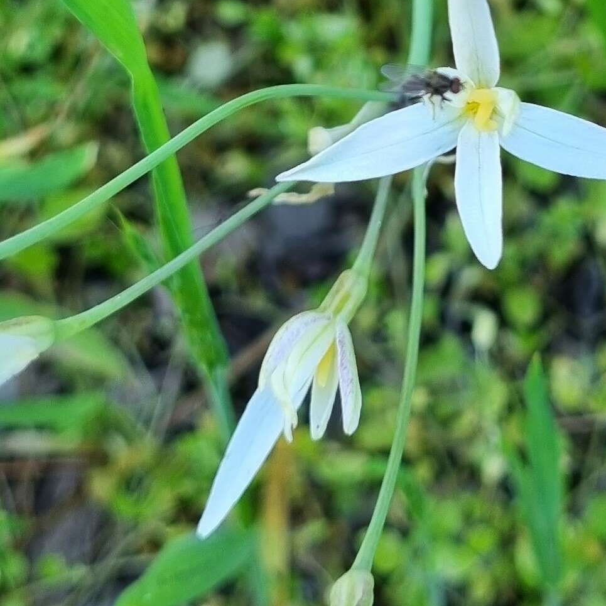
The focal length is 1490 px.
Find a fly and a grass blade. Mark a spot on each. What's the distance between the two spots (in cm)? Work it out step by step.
Fly: pixel (420, 82), depth ≈ 10.9 cm
Grass blade: pixel (542, 478), depth ≈ 12.7 cm
Gap across the image ≈ 3.3 cm
Depth gap = 12.7 − 10.9 = 1.8 cm
Distance = √(gap across the image² + depth gap²) = √(3.3² + 1.8²) = 3.8 cm
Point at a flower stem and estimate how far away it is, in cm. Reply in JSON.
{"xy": [407, 378], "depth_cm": 10.5}
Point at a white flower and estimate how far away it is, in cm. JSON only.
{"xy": [481, 130], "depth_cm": 10.6}
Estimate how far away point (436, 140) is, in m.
0.104
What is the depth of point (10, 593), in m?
0.168
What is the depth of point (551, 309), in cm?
17.1
